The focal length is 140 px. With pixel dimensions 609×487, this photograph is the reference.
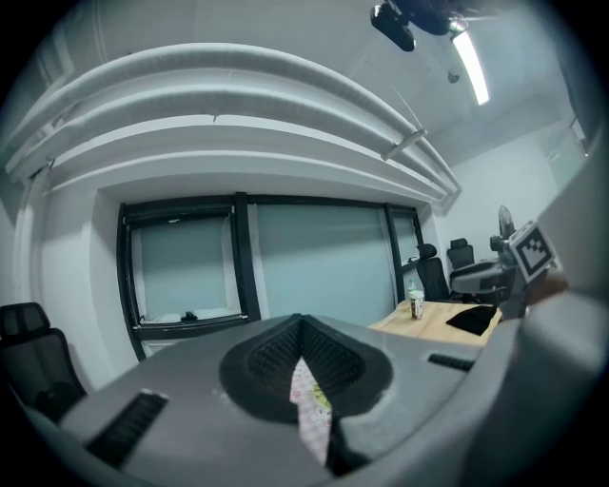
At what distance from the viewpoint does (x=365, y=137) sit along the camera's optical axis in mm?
788

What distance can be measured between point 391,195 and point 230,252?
1.620 metres

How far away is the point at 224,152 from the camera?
68.2cm

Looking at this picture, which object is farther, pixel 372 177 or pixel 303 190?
pixel 372 177

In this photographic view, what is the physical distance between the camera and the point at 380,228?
1.606 meters

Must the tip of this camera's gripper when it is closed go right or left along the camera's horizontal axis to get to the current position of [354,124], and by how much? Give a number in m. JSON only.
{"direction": "right", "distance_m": 0.295}

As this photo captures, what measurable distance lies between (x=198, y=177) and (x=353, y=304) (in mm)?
1565

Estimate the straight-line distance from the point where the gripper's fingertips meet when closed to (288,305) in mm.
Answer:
1034

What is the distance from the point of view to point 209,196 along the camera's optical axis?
2.819ft

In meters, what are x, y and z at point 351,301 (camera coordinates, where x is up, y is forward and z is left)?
(-0.558, 1.285, -0.456)

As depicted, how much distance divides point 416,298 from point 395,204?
1.425 metres

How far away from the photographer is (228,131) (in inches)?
24.27

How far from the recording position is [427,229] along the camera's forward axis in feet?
6.125

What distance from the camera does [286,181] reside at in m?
0.888

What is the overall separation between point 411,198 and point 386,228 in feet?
1.703

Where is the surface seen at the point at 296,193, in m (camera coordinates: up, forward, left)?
(0.404, 1.109, 0.061)

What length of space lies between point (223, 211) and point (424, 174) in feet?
6.841

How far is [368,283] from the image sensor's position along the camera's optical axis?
1406mm

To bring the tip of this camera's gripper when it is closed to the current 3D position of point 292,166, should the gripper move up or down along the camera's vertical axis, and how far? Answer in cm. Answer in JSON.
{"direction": "up", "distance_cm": 54.2}

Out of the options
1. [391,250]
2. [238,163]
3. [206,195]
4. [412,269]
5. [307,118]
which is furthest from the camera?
[412,269]

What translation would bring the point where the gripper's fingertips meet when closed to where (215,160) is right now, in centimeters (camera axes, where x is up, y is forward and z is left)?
(51.5, 54.0, 49.4)

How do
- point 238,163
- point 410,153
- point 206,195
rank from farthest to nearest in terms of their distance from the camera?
point 410,153, point 206,195, point 238,163

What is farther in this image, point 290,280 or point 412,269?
point 412,269

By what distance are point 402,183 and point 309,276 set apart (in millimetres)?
1500

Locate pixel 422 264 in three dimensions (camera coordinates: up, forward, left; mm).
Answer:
(-218, 1238, -1224)

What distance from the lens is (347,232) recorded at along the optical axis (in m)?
1.382
